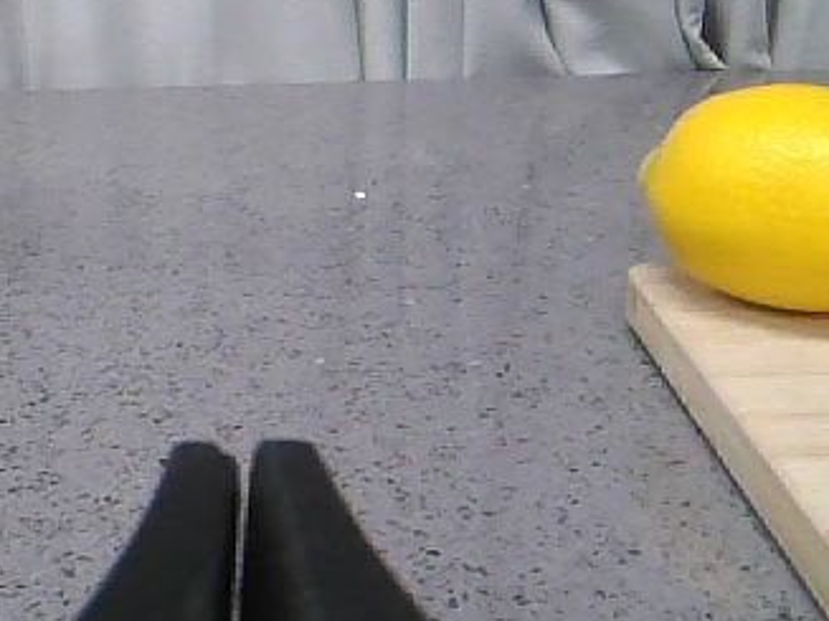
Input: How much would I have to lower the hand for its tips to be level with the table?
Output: 10.6 cm
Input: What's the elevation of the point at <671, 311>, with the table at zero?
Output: 1.9 cm
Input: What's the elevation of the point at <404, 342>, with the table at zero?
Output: 0.0 cm
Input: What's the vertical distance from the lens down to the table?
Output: 17.4 cm
